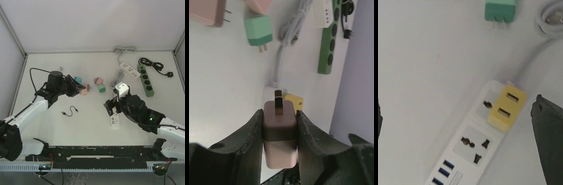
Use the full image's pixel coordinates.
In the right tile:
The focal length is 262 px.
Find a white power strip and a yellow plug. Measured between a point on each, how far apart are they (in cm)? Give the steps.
White power strip: pixel (467, 159), depth ≈ 28.6 cm
Yellow plug: pixel (506, 106), depth ≈ 25.9 cm
Gap in the image plane ≈ 7.3 cm
Depth gap = 28.6 − 25.9 = 2.7 cm
Total distance = √(gap in the image plane² + depth gap²) = √(7.3² + 2.7²) = 7.8 cm
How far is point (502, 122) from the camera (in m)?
0.256
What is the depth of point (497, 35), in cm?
36.8
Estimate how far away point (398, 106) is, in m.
0.341
